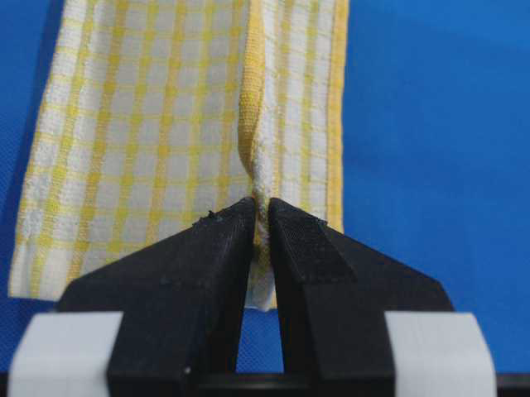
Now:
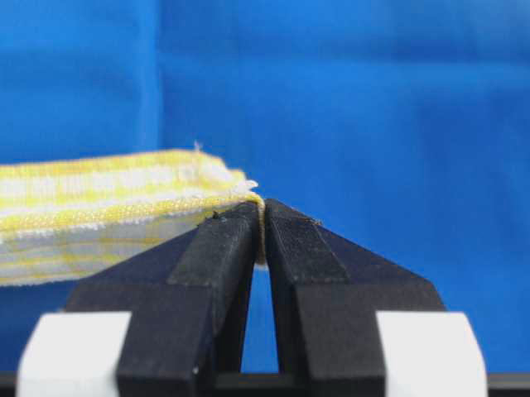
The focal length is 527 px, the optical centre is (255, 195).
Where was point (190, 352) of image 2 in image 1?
on the gripper
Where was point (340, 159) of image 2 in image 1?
out of view
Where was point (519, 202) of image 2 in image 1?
out of view
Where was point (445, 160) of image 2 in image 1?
out of view
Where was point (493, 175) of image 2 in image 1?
out of view
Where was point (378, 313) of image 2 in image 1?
on the gripper
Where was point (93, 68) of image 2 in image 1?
out of view
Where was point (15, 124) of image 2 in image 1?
out of view
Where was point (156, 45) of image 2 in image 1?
out of view
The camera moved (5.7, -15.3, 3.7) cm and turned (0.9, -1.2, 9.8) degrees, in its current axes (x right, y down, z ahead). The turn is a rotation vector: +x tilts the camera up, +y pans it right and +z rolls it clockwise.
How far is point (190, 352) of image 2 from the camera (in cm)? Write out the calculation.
Match in image 1: it moves with the camera, so can't triangulate
Depth by eye ≈ 7.4 cm
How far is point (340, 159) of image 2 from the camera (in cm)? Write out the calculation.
Match in image 1: out of view, so can't triangulate
Depth by eye ≈ 27.6 cm
